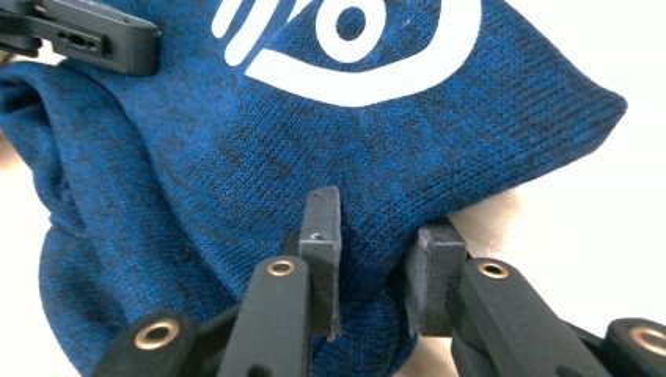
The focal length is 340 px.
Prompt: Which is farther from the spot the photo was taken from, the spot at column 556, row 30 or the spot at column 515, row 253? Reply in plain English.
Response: The spot at column 556, row 30 is more distant.

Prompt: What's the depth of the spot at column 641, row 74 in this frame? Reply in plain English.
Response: Estimated at 123 millimetres.

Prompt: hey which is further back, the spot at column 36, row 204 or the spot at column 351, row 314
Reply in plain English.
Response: It would be the spot at column 36, row 204.

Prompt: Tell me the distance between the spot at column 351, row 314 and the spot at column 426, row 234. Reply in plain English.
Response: Close to 31 millimetres.

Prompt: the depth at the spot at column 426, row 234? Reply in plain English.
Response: Maybe 76 millimetres.

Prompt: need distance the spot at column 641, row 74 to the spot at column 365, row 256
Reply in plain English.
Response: ~126 millimetres

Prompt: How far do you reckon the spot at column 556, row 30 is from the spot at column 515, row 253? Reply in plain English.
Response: Approximately 97 millimetres.

